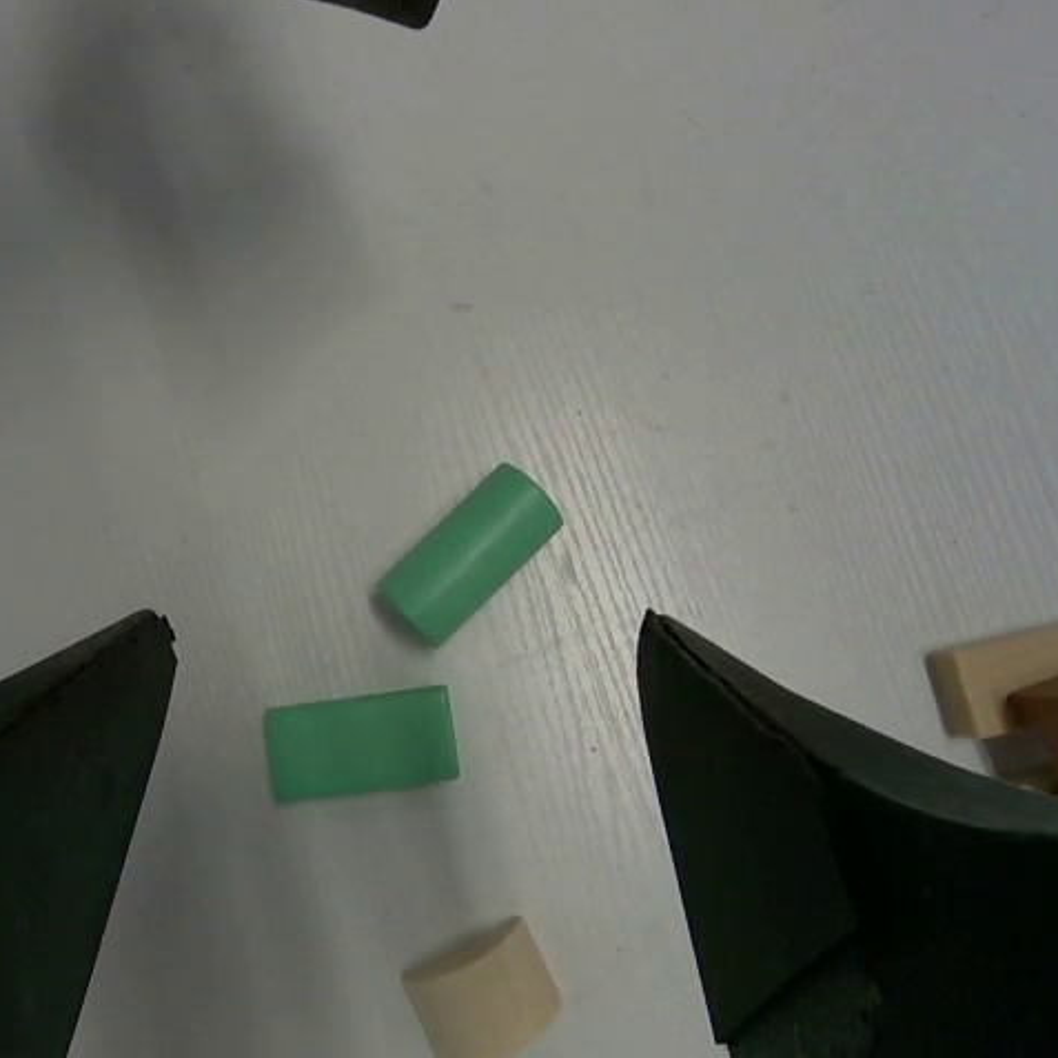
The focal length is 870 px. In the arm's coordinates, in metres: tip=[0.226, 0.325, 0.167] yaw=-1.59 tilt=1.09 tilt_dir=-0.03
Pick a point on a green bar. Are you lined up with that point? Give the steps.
Green bar: at (387, 741)
Spot straight below the gripper: (409, 677)
Offset right in the image: about -0.007 m
Offset up in the image: about -0.021 m
Image right, in the arm's axes = (cos(yaw), sin(yaw)) = (cos(-1.59), sin(-1.59)) = (-0.019, -1.000)
Image up, in the arm's axes = (-sin(yaw), cos(yaw)) = (1.000, -0.019)
Move = offset right * image right + offset up * image up = -0.007 * (-0.019, -1.000) + (-0.021) * (1.000, -0.019) = (-0.021, 0.007) m
Goal = tip + move = (0.226, 0.325) + (-0.021, 0.007) = (0.205, 0.332) m
Length of the move = sqrt((-0.021)^2 + 0.007^2) = 0.022 m
Lined up (within 0.02 m)? 0.022 >= 0.02, so no
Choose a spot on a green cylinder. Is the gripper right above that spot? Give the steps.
Green cylinder: at (506, 520)
Spot straight below the gripper: (409, 677)
Offset right in the image: about 0.031 m
Offset up in the image: about 0.049 m
Image right, in the arm's axes = (cos(yaw), sin(yaw)) = (cos(-1.59), sin(-1.59)) = (-0.019, -1.000)
Image up, in the arm's axes = (-sin(yaw), cos(yaw)) = (1.000, -0.019)
Move = offset right * image right + offset up * image up = 0.031 * (-0.019, -1.000) + 0.049 * (1.000, -0.019) = (0.048, -0.032) m
Goal = tip + move = (0.226, 0.325) + (0.048, -0.032) = (0.274, 0.293) m
Length of the move = sqrt(0.048^2 + (-0.032)^2) = 0.058 m
Lined up (within 0.02 m)? 0.058 >= 0.02, so no
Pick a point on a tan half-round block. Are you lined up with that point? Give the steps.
Tan half-round block: at (486, 997)
Spot straight below the gripper: (409, 677)
Offset right in the image: about 0.026 m
Offset up in the image: about -0.097 m
Image right, in the arm's axes = (cos(yaw), sin(yaw)) = (cos(-1.59), sin(-1.59)) = (-0.019, -1.000)
Image up, in the arm's axes = (-sin(yaw), cos(yaw)) = (1.000, -0.019)
Move = offset right * image right + offset up * image up = 0.026 * (-0.019, -1.000) + (-0.097) * (1.000, -0.019) = (-0.097, -0.024) m
Goal = tip + move = (0.226, 0.325) + (-0.097, -0.024) = (0.129, 0.301) m
Length of the move = sqrt((-0.097)^2 + (-0.024)^2) = 0.100 m
Lined up (within 0.02 m)? 0.100 >= 0.02, so no
